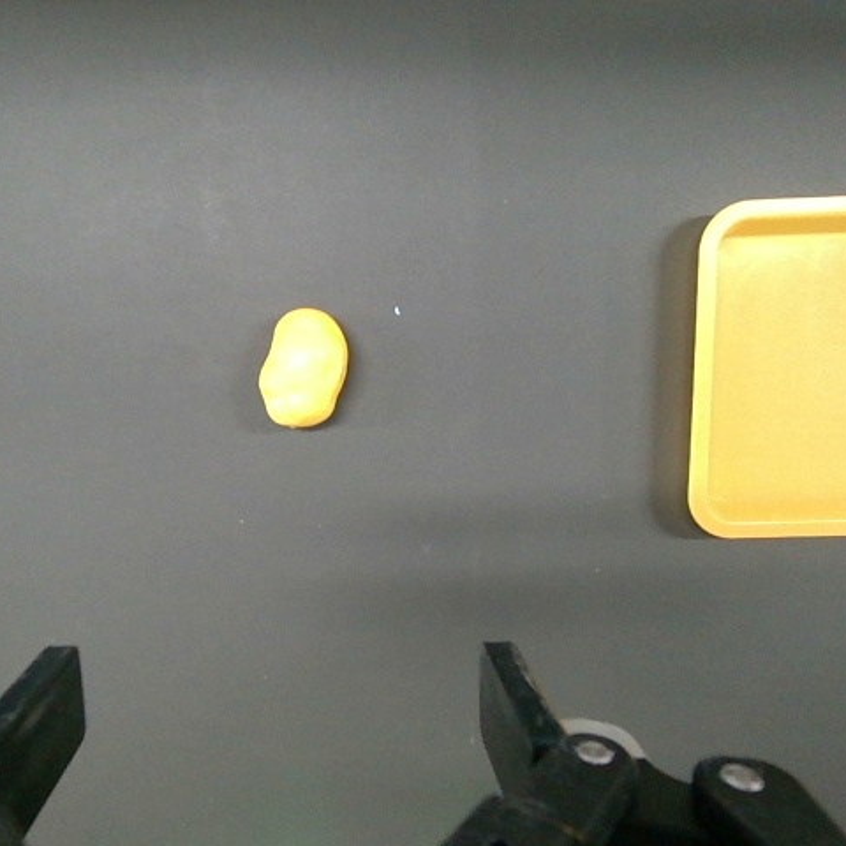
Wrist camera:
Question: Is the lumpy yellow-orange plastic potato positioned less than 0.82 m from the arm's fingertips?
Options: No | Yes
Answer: Yes

